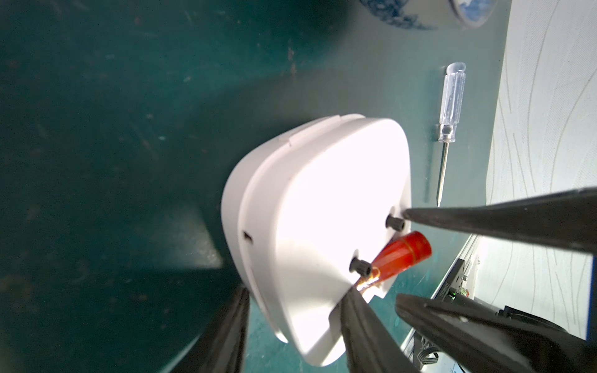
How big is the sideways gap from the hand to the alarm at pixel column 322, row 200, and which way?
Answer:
Roughly 9 mm to the right for the alarm.
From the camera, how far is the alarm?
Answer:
About 73 mm.
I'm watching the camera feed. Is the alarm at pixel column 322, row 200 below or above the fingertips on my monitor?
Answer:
In the photo, the alarm at pixel column 322, row 200 is above the fingertips.
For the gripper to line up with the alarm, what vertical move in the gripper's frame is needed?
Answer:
Roughly 50 mm up.
